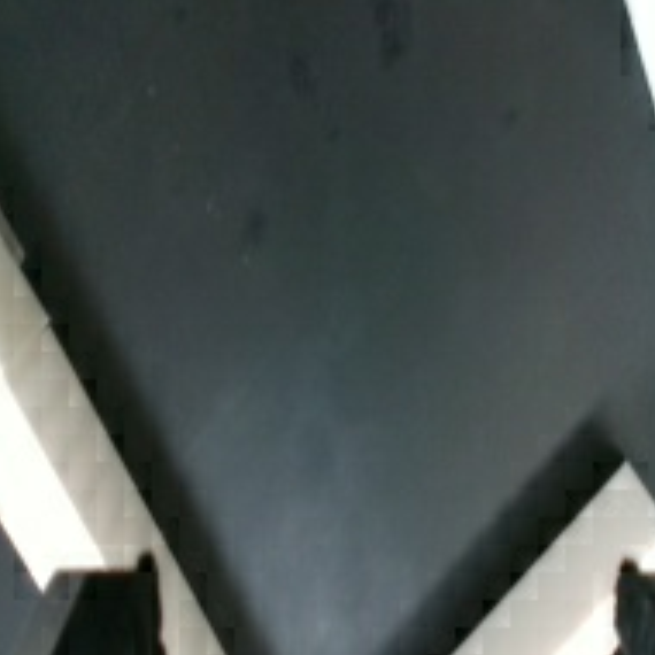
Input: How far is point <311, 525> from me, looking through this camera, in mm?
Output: 211 millimeters.
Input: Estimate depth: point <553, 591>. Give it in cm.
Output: 19.8 centimeters.
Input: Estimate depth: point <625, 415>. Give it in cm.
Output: 20.2 centimeters.
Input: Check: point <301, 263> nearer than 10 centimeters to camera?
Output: No.
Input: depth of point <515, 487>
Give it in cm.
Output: 20.7 centimeters.
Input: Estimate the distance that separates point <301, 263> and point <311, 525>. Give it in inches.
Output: 2.3 inches.
